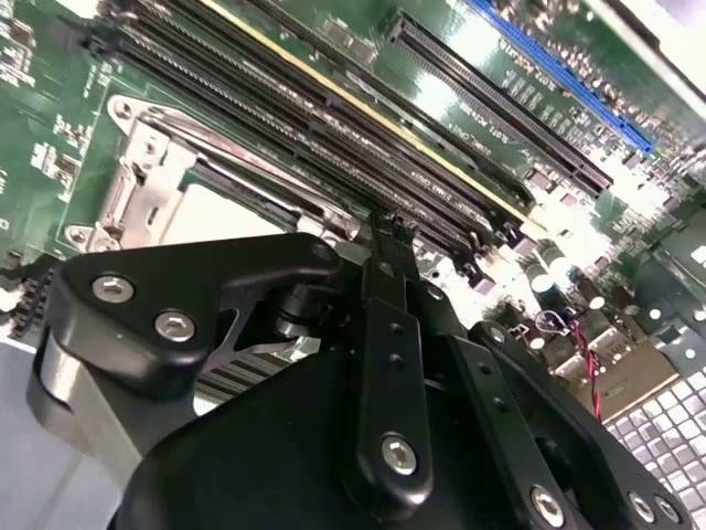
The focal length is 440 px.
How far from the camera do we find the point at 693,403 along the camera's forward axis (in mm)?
152

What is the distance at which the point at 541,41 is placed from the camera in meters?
0.113

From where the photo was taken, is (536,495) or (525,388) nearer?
(536,495)

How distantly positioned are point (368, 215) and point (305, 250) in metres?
0.049

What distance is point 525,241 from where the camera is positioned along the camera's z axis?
14.6 cm

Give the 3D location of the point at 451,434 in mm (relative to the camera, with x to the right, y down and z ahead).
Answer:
(19, 32, 81)

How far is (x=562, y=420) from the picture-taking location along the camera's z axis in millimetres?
96

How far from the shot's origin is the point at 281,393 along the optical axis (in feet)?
0.246

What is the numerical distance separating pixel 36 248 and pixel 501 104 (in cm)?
17.7

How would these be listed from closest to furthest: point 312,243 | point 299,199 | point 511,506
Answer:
point 511,506 → point 312,243 → point 299,199

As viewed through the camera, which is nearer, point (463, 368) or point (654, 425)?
point (463, 368)

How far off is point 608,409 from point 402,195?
0.396 feet

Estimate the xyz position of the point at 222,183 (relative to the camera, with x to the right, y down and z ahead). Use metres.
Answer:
(-0.044, -0.027, 0.150)

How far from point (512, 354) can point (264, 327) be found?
0.211 feet

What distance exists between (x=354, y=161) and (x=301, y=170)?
1.8 centimetres

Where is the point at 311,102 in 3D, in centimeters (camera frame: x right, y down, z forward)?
(-1.2, -5.0, 13.6)

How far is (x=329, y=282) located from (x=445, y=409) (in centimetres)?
4.3

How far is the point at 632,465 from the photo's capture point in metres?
0.087

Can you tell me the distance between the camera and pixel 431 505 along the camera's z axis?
6.5 centimetres

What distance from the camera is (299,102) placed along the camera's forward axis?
0.448 ft

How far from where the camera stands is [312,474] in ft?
0.209

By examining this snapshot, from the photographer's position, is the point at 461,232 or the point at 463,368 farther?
the point at 461,232

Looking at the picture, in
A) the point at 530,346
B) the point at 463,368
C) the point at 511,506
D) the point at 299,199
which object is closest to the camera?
the point at 511,506
